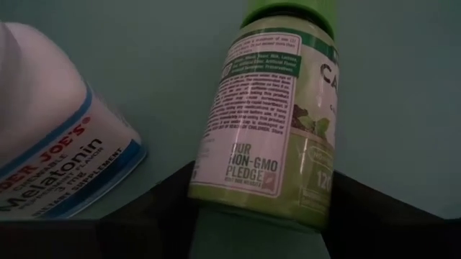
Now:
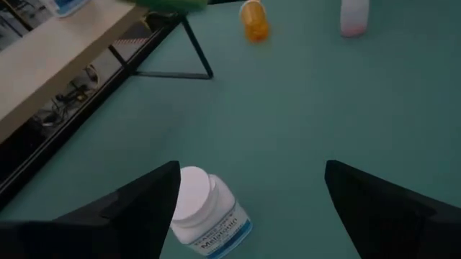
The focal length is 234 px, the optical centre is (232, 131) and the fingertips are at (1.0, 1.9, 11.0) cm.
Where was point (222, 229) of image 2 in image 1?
[59, 164]
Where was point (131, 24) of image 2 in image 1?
out of view
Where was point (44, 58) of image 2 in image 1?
out of view
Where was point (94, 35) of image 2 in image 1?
out of view
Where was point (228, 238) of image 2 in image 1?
[86, 180]
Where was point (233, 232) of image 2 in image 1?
[96, 167]
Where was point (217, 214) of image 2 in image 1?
[20, 123]
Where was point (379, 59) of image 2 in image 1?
out of view
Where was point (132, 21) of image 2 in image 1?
out of view
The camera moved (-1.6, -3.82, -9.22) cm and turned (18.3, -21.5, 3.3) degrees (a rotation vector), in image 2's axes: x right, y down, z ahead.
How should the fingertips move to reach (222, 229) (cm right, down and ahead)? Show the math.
Same point in image 1: (59, 164)
Lens distortion: small
With the camera's turn undone = (59, 164) rotated by (-18.3, 21.5, -3.3) degrees = (164, 241)
Parallax in x = 164 - 222 = -58 px
Pixels from centre = 164 - 232 = -68 px
Depth = (focal length * move right - pixels from centre * move ahead) / parallax = (234 * (-1.6) - (-68) * (-9.22)) / (-58) = (-374.4 - 626.96) / (-58) = -1001.36 / (-58) = 17.3 cm
Right of the camera = (x - centre x) * depth / focal length = (222 - 232) * 17.3 / 234 = -0.7 cm
Down from the camera = (y - centre y) * depth / focal length = (229 - 131) * 17.3 / 234 = 7.2 cm
From the fingertips = (right, down, depth) - fingertips = (-0.7, 7.2, 17.3) - (1.0, 1.9, 11.0) = (-1.7, 5.3, 6.3) cm
Would the fingertips close on that exact spot? no
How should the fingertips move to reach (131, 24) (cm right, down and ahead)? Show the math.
Same point in image 1: out of view, so can't triangulate
Depth ~ 23.8 cm
Right of the camera ~ -10.4 cm
Down from the camera ~ -11.0 cm
From the fingertips = (right, down, depth) - fingertips = (-10.4, -11.0, 23.8) - (1.0, 1.9, 11.0) = (-11.4, -12.9, 12.8) cm
Would the fingertips close on that exact spot? no
